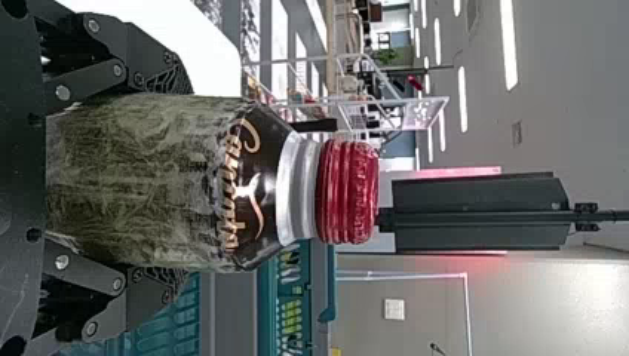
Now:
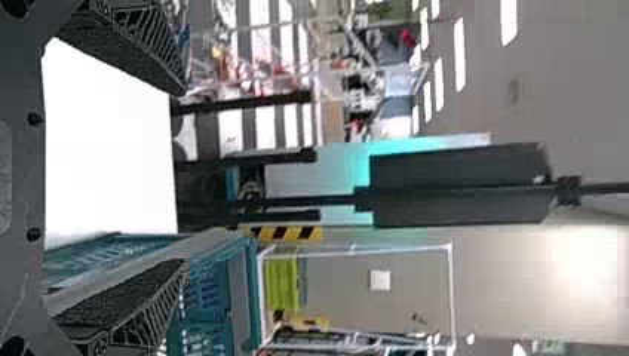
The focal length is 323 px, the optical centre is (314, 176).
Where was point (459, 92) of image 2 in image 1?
[463, 134]
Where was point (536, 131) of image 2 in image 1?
[541, 170]
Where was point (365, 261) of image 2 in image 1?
[381, 288]
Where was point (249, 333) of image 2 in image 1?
[328, 304]
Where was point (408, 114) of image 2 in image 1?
[410, 155]
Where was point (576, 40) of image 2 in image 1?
[576, 87]
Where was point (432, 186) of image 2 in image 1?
[454, 209]
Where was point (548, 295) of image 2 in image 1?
[565, 331]
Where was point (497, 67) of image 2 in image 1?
[500, 110]
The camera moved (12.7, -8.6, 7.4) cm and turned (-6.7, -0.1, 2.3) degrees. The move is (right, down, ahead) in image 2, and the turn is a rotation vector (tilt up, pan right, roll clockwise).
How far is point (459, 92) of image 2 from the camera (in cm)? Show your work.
Match in image 1: (463, 134)
Lens distortion: small
Corrected for the turn = (463, 134) rotated by (6.7, 0.1, -2.3) degrees = (465, 89)
Disparity in x = 465 - 459 = 6 px, too small to triangulate
Depth by eye ~ 567.0 cm
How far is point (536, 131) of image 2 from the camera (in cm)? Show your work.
Match in image 1: (541, 170)
Lens distortion: small
Corrected for the turn = (541, 170) rotated by (6.7, 0.1, -2.3) degrees = (543, 123)
Disparity in y = 123 - 131 = -8 px, too small to triangulate
Depth by eye ~ 325.0 cm
